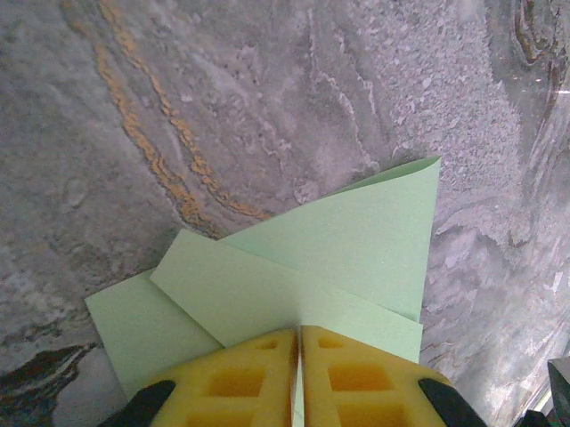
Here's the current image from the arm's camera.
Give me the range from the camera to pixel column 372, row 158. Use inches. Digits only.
3.6
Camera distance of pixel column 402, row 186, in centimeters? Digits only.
10.1
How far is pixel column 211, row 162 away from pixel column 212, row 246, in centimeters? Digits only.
1.6
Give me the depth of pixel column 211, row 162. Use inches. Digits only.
2.5
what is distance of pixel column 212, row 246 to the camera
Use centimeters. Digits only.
6.7
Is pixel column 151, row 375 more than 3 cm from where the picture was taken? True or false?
True
